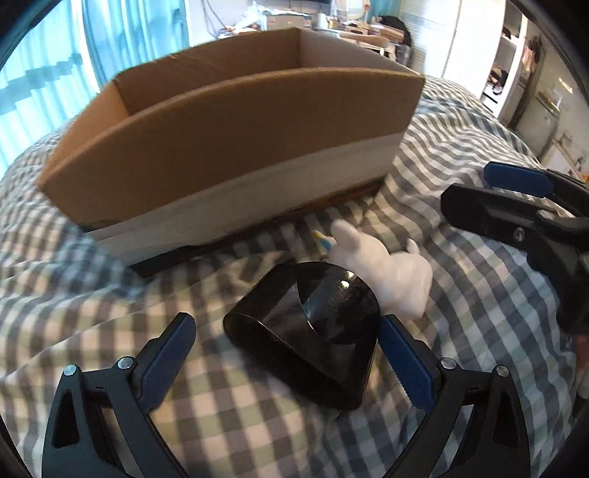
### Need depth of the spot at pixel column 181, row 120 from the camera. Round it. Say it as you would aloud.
Seven centimetres.

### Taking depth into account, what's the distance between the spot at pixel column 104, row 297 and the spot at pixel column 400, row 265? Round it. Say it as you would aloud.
Seventeen centimetres.

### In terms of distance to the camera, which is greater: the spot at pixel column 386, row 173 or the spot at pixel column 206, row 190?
The spot at pixel column 386, row 173.

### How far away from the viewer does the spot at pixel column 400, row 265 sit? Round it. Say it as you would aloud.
Eleven centimetres.

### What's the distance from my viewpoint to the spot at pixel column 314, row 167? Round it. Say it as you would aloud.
Twelve centimetres.

